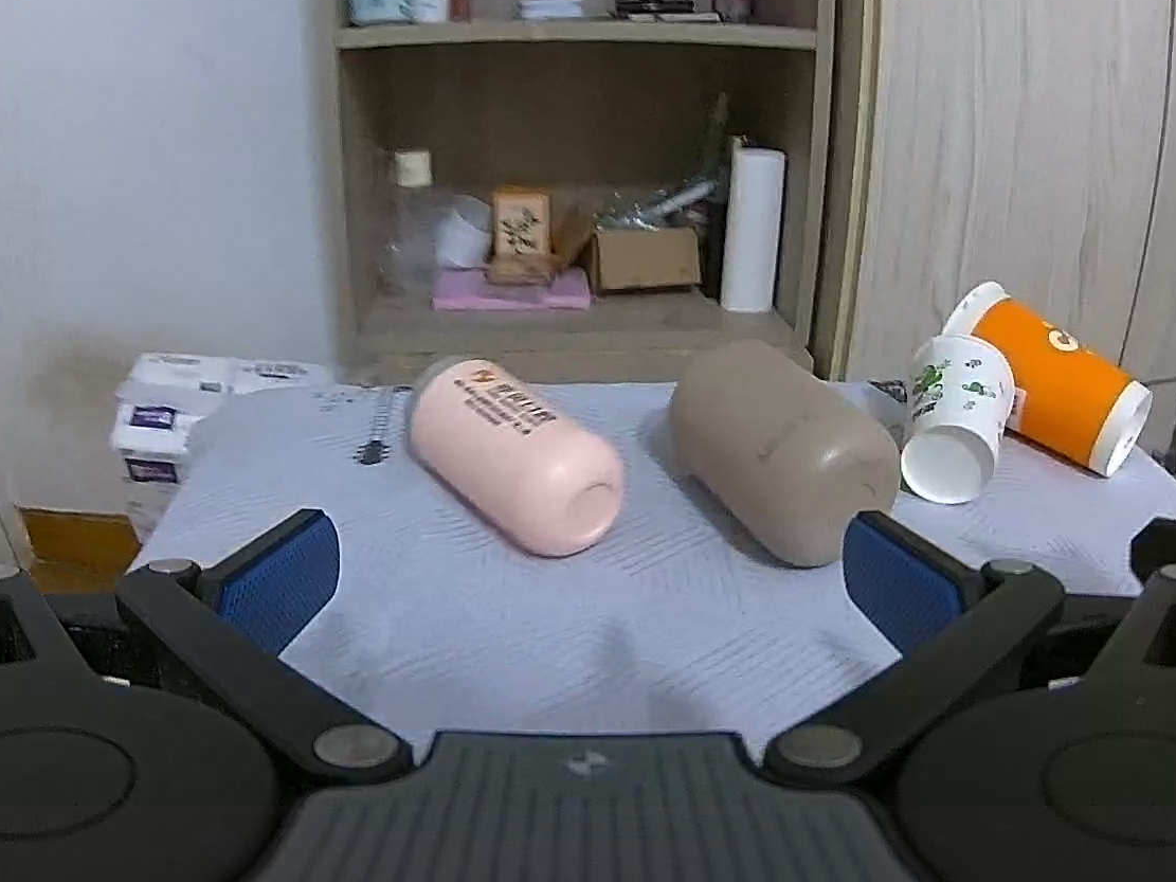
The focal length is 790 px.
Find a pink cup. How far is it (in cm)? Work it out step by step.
Location: (514, 453)
Edge pixels: (475, 511), (550, 403)
Apparent span = √((550 - 475)² + (511 - 403)²) = 131 px
Actual span ≈ 6.1 cm
Depth = focal length · actual span / apparent span = 790 · 6.1 / 131 = 36.8 cm
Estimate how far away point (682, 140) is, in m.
1.019
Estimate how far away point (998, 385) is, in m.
0.399
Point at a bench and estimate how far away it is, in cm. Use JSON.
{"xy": [468, 631], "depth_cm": 30.5}
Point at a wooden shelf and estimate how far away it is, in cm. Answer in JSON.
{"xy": [573, 34], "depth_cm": 70.7}
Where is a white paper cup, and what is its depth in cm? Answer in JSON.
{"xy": [959, 426], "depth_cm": 36.9}
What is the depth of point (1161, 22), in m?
0.646
